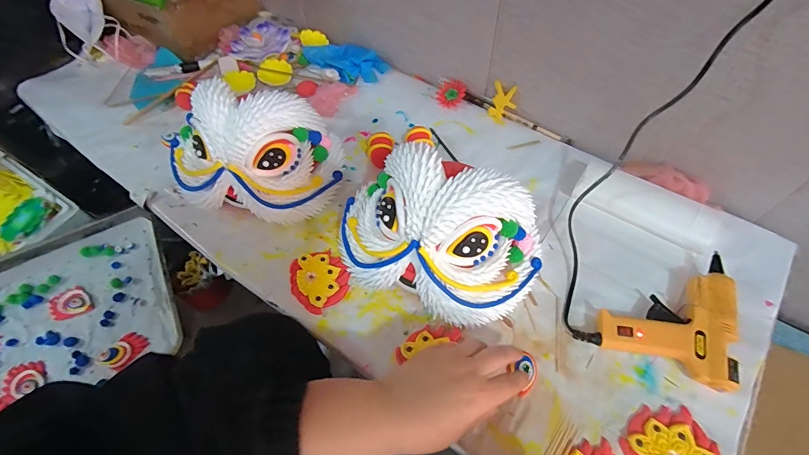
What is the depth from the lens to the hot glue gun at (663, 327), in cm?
41.7
